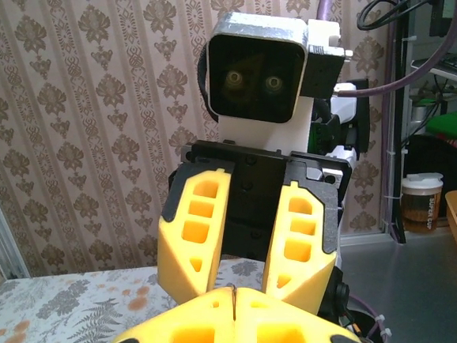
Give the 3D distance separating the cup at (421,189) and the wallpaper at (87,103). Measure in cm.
79.0 cm
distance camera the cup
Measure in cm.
70.4 cm
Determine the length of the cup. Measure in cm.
14.4 cm
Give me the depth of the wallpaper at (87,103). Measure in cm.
69.8 cm
